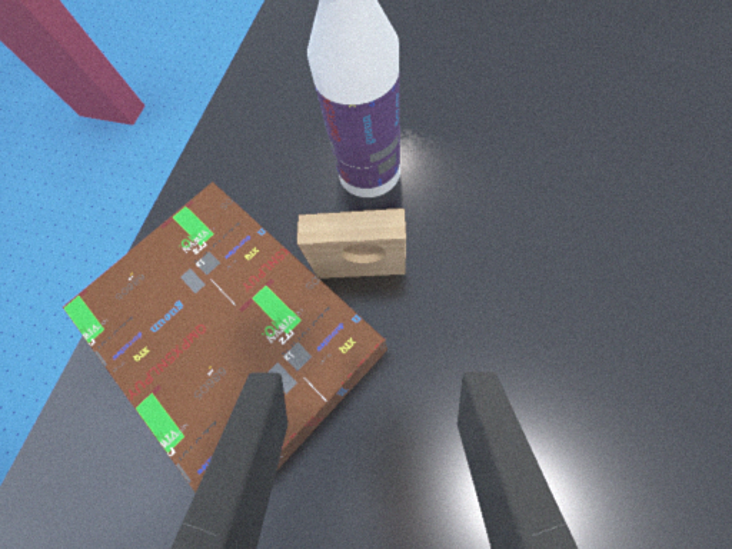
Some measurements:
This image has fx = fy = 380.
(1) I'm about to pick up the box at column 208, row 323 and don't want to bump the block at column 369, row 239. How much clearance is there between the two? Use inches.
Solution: approx. 0.2 inches
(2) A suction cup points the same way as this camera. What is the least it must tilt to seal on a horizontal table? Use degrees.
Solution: approx. 22°
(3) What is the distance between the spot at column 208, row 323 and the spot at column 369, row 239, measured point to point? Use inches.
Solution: approx. 5.7 inches
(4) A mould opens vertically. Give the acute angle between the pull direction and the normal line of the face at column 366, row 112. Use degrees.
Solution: approx. 90°
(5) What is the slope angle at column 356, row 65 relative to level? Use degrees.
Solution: approx. 64°
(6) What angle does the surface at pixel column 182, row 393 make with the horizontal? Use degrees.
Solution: approx. 0°
